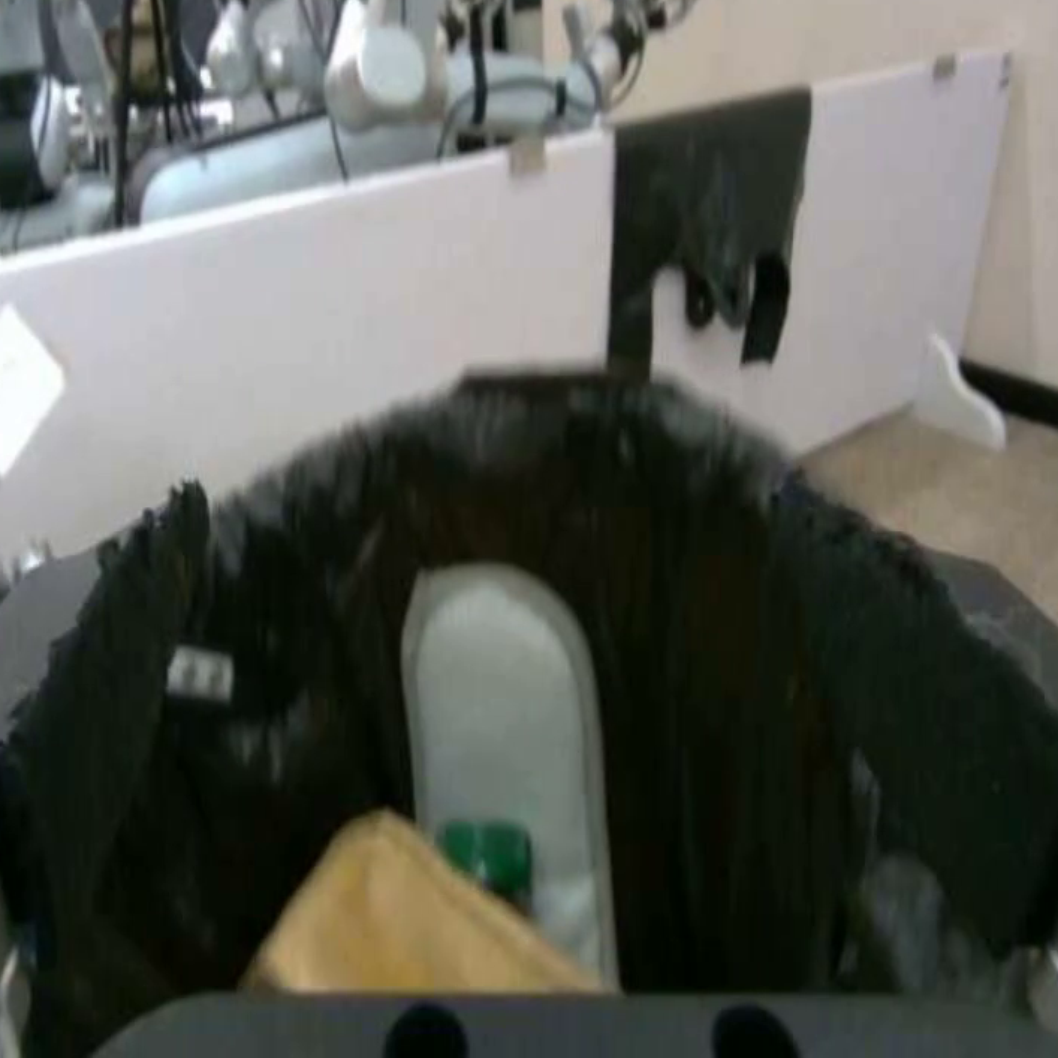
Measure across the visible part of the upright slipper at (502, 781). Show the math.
Actual span ≈ 7.7 cm
Opposite edges: (414, 790), (603, 771)
Span in the image = √((603 - 414)² + (790 - 771)²) = 190 px
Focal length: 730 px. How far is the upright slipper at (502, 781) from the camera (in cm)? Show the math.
Depth = focal length · actual span / span in the image = 730 · 7.7 / 190 = 29.6 cm
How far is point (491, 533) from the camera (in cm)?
26.5
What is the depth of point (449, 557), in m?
0.276
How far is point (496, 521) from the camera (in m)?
0.263
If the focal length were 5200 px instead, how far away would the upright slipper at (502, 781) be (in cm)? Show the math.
Depth = focal length · actual span / span in the image = 5200 · 7.7 / 190 = 210.7 cm
